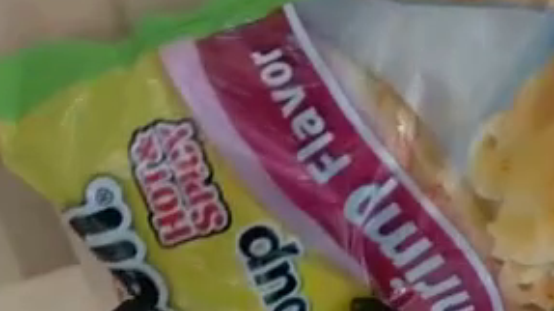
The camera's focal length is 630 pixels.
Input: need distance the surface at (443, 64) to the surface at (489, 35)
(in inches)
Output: 0.3
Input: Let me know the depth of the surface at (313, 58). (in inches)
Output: 3.8
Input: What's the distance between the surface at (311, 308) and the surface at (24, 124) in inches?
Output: 2.2
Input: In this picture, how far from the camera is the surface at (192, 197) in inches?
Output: 3.8
